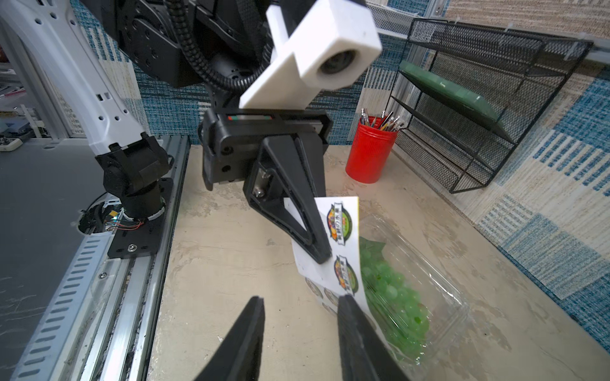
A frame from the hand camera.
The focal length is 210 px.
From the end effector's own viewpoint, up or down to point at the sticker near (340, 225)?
up

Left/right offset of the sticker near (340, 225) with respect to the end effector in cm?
right by 2.1 cm

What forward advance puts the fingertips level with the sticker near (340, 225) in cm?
4.0 cm

